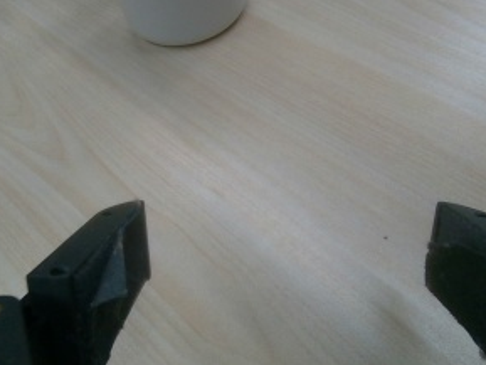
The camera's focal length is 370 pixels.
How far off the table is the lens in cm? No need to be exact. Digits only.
13
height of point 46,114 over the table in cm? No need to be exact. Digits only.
0
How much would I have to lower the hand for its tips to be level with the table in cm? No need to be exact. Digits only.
3
